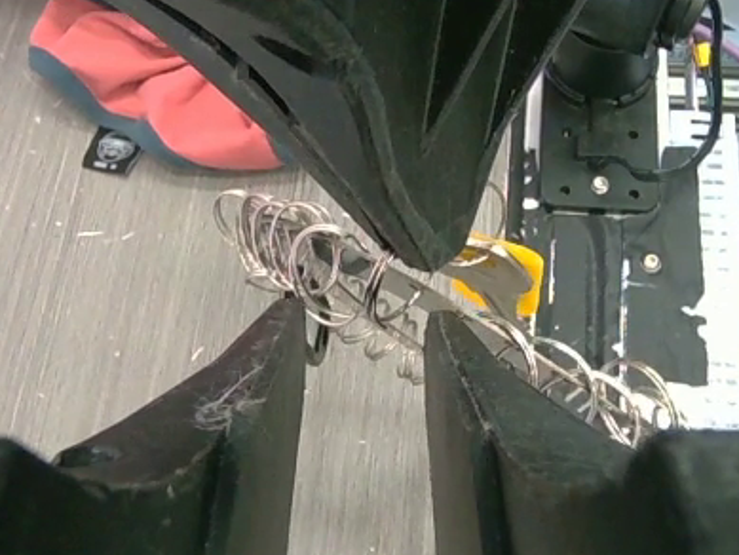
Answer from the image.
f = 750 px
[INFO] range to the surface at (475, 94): 11 cm
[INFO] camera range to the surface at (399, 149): 10 cm
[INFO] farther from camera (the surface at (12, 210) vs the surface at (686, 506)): the surface at (12, 210)
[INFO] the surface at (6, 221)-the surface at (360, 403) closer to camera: the surface at (360, 403)
